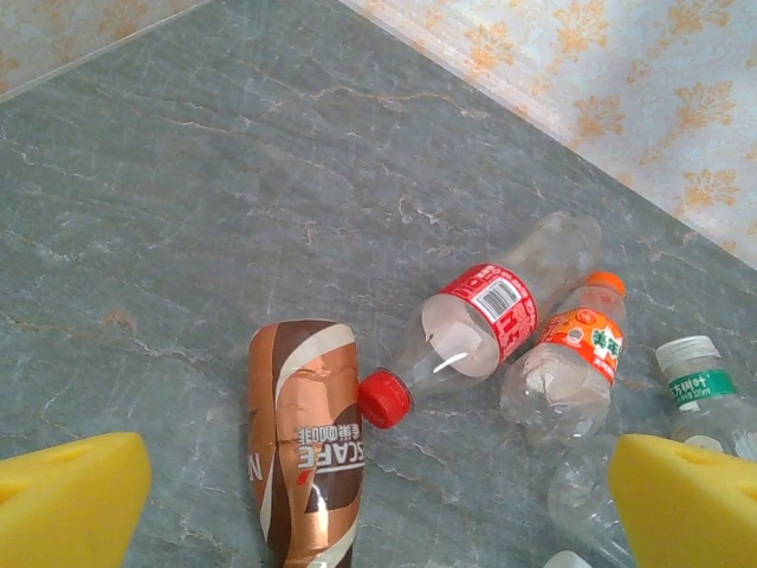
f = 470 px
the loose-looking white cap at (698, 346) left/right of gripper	right
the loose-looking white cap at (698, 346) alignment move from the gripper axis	right by 24 cm and down by 12 cm
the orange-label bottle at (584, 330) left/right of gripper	right
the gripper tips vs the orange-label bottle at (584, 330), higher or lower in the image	lower
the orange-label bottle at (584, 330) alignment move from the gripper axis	right by 14 cm and down by 9 cm
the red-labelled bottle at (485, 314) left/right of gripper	right
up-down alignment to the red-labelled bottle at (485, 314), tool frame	down by 7 cm
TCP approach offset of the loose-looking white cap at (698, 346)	23 cm
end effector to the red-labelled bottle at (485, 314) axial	18 cm
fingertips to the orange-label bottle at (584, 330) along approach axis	19 cm
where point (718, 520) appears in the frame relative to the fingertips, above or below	below
